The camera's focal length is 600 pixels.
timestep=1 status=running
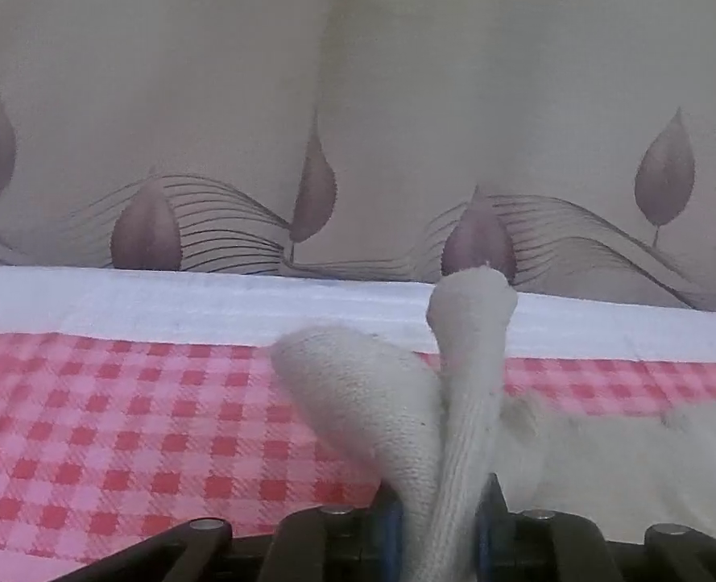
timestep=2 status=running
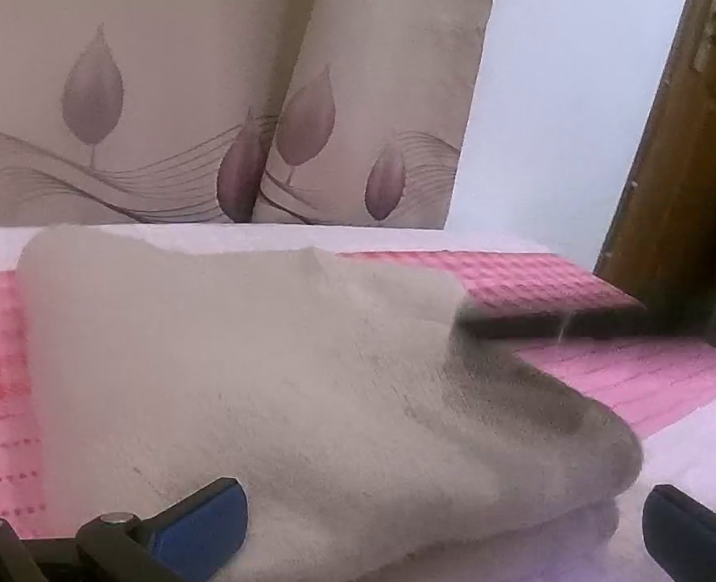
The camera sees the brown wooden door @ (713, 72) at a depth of 35.3 in.
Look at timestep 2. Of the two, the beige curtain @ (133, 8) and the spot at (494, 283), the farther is the spot at (494, 283).
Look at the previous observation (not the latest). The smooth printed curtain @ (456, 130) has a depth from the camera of 15.4 in.
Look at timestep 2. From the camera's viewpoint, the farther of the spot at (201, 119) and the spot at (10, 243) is the spot at (201, 119).
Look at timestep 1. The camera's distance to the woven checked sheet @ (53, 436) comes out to 10.9 in.
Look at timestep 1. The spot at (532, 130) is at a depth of 15.5 in.
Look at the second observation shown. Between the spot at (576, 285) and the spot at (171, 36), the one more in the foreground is the spot at (171, 36).
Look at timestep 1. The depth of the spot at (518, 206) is 16.6 in.
